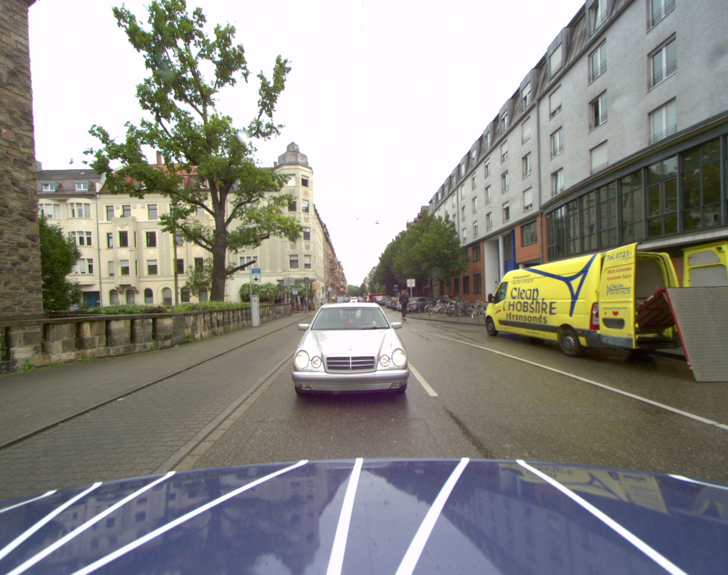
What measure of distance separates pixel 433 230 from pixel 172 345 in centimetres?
3062

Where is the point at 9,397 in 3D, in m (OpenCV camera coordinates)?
(-6.07, 1.88, 5.22)

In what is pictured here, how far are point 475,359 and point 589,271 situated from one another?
3.29 metres

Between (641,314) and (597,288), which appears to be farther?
(597,288)

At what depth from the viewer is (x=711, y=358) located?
5417 mm

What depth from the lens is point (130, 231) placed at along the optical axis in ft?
130

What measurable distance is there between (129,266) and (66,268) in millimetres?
31334

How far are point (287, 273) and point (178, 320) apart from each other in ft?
97.7

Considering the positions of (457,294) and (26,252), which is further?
(457,294)

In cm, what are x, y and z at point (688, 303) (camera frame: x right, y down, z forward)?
(583, 30, 567)

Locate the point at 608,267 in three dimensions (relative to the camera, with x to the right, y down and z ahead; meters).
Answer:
(5.11, -0.40, 6.65)

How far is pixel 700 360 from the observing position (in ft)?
17.5

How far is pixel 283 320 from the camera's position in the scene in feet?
74.4

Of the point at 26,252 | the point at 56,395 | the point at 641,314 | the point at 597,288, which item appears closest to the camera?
the point at 56,395

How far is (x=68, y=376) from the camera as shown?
6.63 meters

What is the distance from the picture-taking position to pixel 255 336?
43.9ft

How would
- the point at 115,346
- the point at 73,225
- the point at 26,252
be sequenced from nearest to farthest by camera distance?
the point at 115,346, the point at 26,252, the point at 73,225

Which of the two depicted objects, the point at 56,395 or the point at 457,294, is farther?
the point at 457,294

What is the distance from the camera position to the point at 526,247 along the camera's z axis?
85.5ft

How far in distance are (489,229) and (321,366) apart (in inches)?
1297

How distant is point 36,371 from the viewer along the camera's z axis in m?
6.69

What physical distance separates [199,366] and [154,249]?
133 feet

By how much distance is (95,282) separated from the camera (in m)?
39.9
